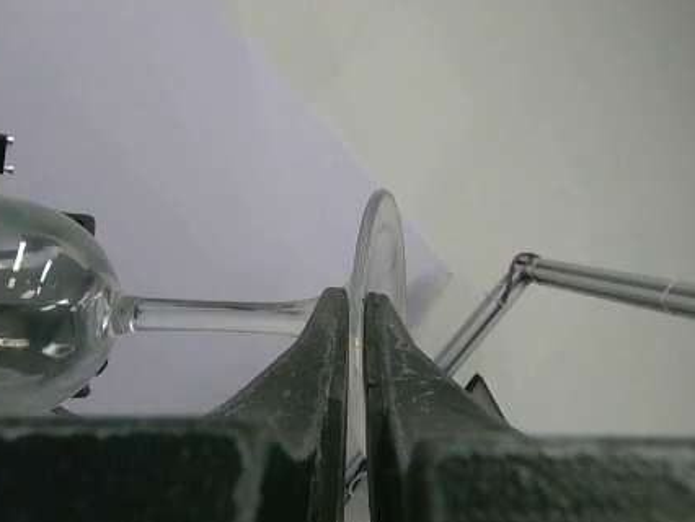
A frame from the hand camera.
| camera range to point (x=593, y=336) | 121 cm |
| further back: point (x=449, y=145) or point (x=92, y=206) | Point (x=449, y=145) |
| point (x=645, y=371) distance to camera | 127 cm |
| point (x=641, y=165) / point (x=449, y=126) distance | 44 cm |
| sensor-to-point (x=348, y=129) distance | 99 cm |
